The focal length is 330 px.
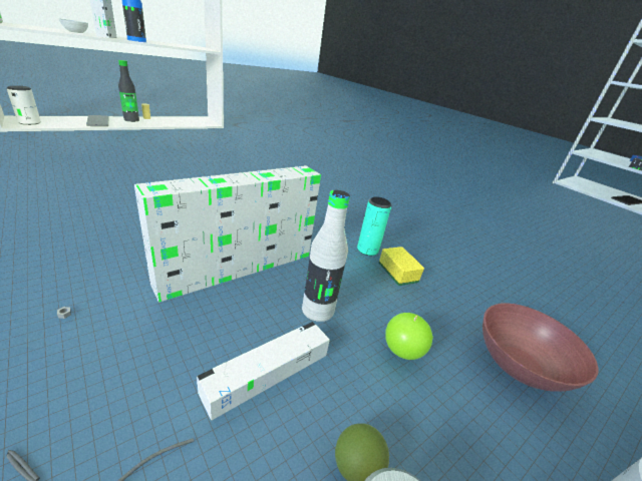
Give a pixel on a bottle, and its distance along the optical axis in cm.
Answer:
[327, 261], 50.6 cm

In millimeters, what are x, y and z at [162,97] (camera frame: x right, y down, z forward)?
(-949, -853, 1941)

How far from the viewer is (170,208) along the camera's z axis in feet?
1.597

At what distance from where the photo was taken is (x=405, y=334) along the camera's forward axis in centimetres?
49.6

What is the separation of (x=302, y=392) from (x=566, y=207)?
134.3 cm

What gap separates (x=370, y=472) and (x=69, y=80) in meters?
2.579

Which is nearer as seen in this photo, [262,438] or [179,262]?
[262,438]

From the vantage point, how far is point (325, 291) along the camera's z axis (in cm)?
53.7

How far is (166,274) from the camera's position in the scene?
538mm

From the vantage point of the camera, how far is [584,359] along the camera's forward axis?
0.518m

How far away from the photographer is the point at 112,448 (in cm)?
36.3

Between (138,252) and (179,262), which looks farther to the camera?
(138,252)

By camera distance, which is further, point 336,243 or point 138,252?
point 138,252

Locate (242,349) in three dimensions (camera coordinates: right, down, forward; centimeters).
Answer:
(-12.1, 16.7, 50.0)

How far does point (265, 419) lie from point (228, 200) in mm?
331

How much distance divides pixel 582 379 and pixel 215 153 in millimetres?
1217

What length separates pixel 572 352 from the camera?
1.772 ft

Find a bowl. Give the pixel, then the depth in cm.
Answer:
(537,349), 57.6 cm

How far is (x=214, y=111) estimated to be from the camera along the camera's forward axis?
5.206ft

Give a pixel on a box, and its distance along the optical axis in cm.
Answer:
[225, 225], 56.2 cm
